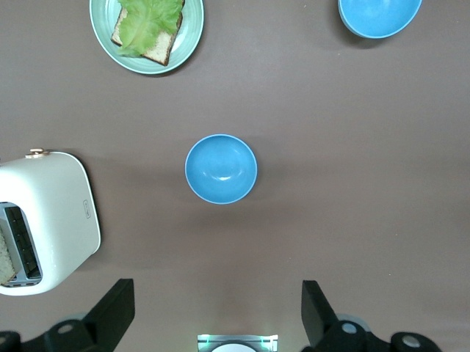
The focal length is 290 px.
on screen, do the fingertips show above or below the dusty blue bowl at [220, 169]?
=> The fingertips appear below the dusty blue bowl at [220, 169] in the picture.
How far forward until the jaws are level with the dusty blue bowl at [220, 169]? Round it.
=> Looks like 0.41 meters.
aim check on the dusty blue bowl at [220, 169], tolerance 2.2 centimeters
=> no
